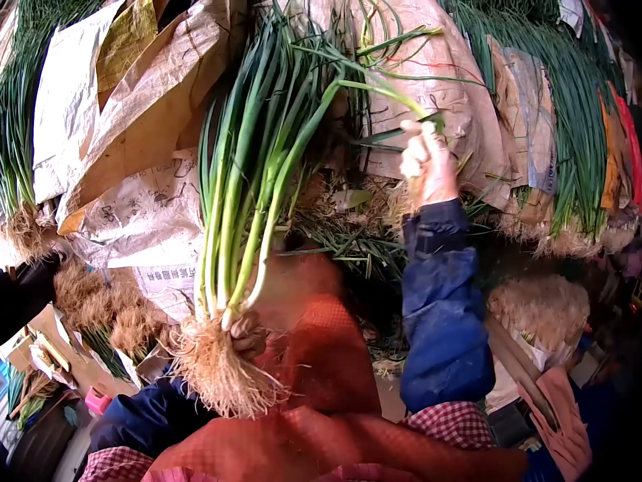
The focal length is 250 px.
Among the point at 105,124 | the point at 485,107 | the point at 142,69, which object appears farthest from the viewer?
the point at 485,107

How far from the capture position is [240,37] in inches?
15.97

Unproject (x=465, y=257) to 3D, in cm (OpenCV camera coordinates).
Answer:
(17.3, 2.2, 25.8)

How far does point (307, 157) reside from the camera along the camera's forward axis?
0.519 metres

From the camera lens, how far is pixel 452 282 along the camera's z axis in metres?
0.257

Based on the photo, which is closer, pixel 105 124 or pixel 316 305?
pixel 105 124

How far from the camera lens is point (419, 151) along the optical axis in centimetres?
29.1

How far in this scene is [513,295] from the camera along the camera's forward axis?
3.773 feet

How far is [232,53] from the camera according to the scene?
398mm

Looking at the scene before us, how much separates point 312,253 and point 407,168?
51.0 cm

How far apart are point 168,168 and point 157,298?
0.964 metres

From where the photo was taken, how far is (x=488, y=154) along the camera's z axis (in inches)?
18.32

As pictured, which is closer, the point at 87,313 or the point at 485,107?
the point at 485,107

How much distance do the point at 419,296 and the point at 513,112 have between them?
656mm

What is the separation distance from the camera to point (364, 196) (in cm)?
52.5

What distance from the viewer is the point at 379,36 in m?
0.407

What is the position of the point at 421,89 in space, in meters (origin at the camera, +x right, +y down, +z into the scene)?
(0.201, -0.284, 0.378)

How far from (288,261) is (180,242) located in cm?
37.8

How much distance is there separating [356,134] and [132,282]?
4.375 feet

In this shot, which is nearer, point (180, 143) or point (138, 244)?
point (180, 143)

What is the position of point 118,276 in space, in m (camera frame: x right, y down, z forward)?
(-1.126, 0.220, 1.028)

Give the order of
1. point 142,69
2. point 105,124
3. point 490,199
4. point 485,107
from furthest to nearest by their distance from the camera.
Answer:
point 490,199 > point 485,107 > point 142,69 > point 105,124

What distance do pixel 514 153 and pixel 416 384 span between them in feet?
1.972
